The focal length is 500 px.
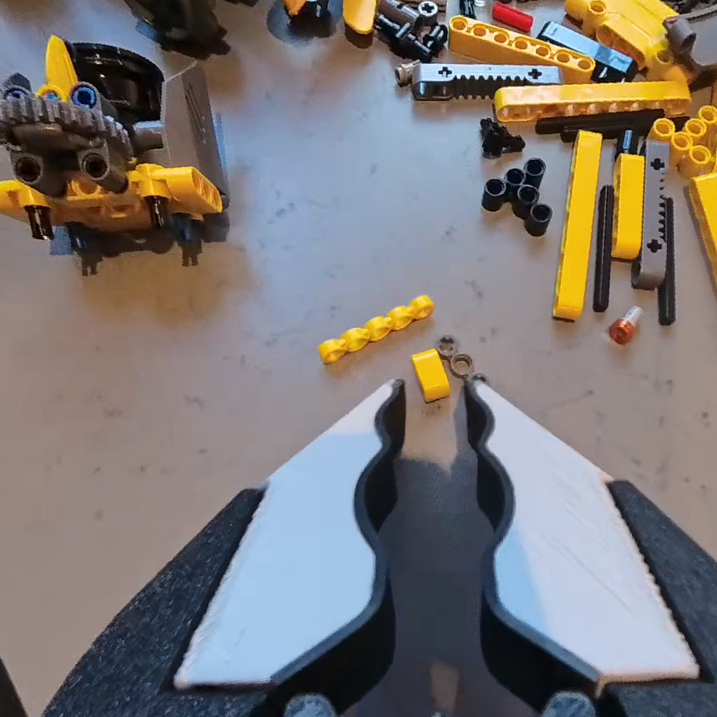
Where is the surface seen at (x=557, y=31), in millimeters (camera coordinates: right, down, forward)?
(77, -118, 196)

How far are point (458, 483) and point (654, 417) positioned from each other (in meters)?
0.067

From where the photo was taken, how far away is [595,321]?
0.520 ft

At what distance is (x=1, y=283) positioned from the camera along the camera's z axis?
0.190 metres

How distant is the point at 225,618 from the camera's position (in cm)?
6.9

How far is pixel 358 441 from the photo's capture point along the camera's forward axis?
0.108 meters

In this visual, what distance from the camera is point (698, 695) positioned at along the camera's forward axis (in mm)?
49

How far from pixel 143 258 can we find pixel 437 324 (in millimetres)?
100

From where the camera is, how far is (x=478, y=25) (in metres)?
0.201

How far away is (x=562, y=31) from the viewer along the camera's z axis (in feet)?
0.642

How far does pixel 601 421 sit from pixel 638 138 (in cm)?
10.9

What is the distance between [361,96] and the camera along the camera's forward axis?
20.4 cm

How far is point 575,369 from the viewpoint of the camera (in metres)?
0.153

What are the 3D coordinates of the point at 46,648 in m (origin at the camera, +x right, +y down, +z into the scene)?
(-0.084, 0.082, 0.143)

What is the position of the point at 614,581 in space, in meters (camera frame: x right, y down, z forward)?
(0.039, 0.034, 0.066)
